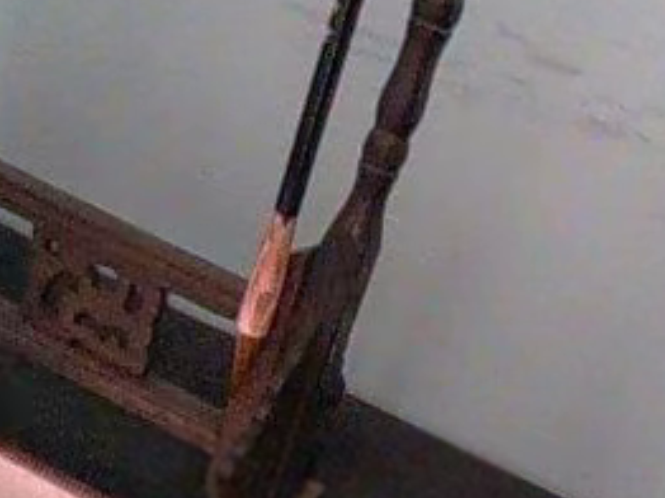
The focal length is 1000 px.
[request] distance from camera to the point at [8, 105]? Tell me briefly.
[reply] Around 0.546 meters.
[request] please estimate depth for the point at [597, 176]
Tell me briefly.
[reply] The camera is 0.423 meters from the point at [597, 176].
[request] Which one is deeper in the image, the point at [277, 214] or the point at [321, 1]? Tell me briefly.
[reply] The point at [321, 1], I'd say.
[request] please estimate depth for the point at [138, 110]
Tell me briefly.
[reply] I'd estimate 0.515 meters.
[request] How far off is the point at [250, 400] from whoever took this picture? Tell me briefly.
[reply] 0.302 meters or so.
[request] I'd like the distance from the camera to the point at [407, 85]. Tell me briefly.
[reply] Its depth is about 0.275 meters.
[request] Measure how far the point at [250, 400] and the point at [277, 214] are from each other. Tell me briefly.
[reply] About 0.056 meters apart.
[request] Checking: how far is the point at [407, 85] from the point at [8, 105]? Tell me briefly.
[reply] Roughly 0.325 meters in a straight line.
